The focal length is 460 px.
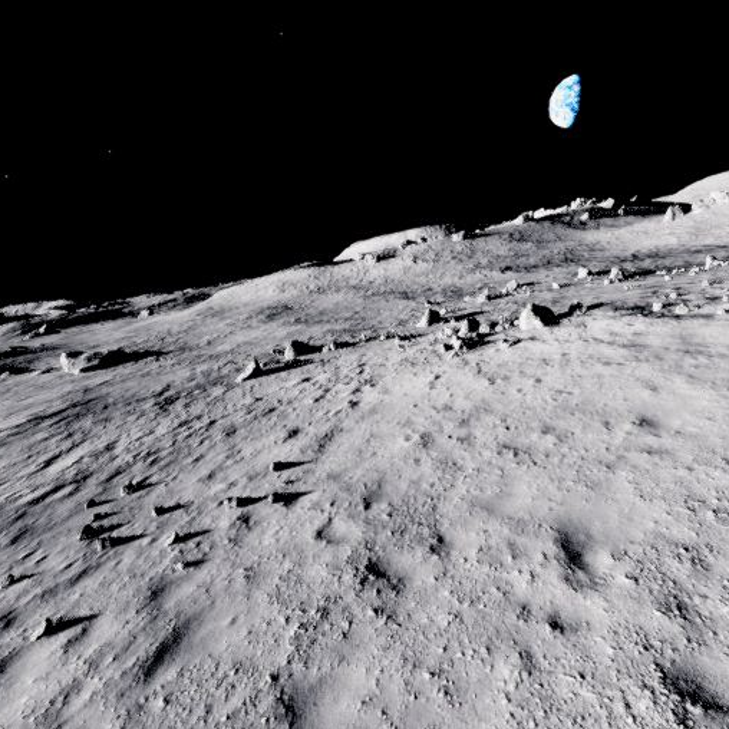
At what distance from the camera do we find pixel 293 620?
6462 millimetres

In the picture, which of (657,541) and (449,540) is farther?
(449,540)

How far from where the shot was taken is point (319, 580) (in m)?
7.16

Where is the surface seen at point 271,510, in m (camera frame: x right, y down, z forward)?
(-1.95, 3.14, 10.03)

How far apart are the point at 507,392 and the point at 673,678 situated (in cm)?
910

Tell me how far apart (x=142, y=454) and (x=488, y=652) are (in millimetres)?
16186

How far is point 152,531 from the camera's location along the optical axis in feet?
35.0

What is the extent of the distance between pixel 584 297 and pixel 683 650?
27070mm

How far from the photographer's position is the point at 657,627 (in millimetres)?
4628

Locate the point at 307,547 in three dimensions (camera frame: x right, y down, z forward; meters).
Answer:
(-0.97, 3.22, 8.14)

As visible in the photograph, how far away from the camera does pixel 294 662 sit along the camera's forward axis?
18.8 feet

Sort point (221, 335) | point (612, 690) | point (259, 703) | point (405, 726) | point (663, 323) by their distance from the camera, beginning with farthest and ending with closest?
point (221, 335), point (663, 323), point (259, 703), point (405, 726), point (612, 690)

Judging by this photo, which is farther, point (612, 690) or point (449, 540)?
point (449, 540)

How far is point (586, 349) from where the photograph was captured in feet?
47.7

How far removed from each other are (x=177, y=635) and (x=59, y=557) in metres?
5.56

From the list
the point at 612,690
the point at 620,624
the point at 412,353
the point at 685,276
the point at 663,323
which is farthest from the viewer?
the point at 685,276

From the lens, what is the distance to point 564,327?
18.6m

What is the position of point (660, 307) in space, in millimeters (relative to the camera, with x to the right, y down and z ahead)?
(11039, -2101, 16294)

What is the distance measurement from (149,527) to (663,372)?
41.7ft

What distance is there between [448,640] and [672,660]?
91.2 inches

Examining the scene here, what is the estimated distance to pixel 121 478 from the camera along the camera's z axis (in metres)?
15.5

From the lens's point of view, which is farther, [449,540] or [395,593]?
[449,540]

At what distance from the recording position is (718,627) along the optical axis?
441cm
